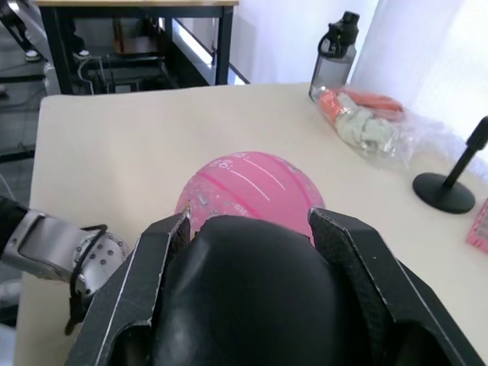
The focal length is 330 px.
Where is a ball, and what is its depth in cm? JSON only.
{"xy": [254, 185], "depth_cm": 31.7}
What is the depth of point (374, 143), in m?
0.652
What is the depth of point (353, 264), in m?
0.067
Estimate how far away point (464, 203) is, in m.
0.570
